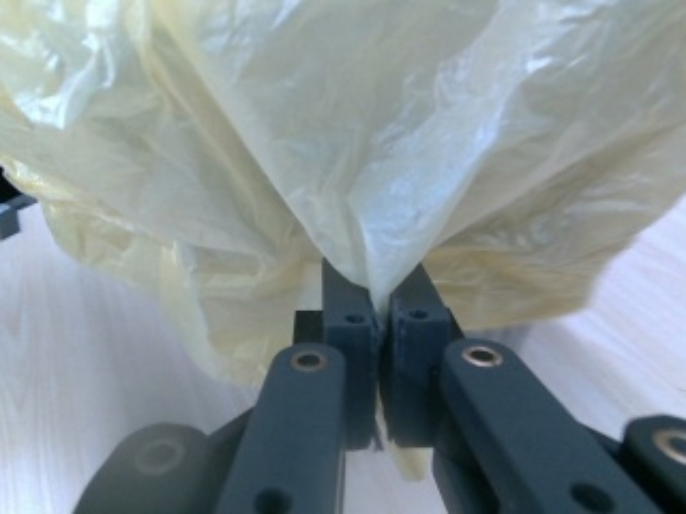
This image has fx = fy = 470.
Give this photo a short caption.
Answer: Gripper pinching a thin plastic bag
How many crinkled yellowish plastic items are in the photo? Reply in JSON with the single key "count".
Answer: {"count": 1}
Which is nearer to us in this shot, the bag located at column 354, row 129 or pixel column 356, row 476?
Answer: The bag located at column 354, row 129
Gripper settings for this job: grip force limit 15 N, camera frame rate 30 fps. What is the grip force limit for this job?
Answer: The grip force limit is 15 N.
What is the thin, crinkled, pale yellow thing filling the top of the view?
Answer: It looks like a plastic bag.
